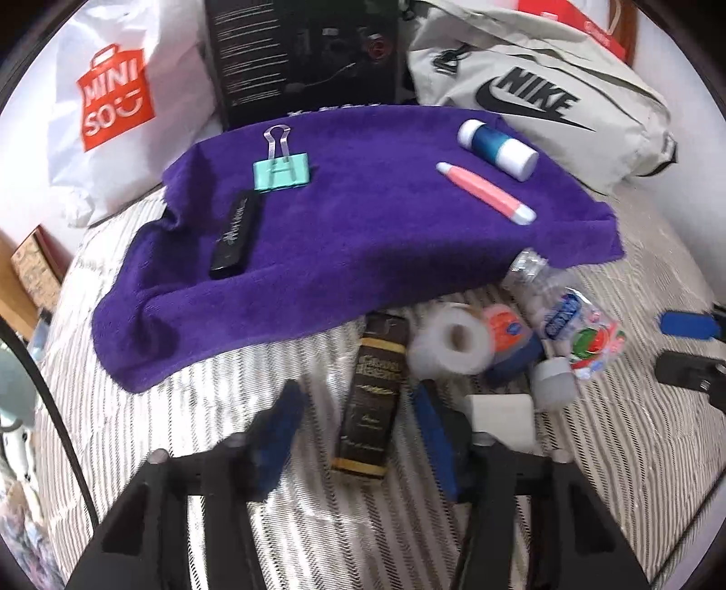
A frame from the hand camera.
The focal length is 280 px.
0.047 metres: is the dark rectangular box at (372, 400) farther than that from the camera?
yes
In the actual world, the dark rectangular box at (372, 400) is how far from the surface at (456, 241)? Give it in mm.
81 millimetres
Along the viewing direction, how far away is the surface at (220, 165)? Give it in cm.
20.9 centimetres
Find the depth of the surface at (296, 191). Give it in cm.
19.2 centimetres
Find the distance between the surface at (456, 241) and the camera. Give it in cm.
12.2 centimetres
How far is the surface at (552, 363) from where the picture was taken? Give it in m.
0.107 metres
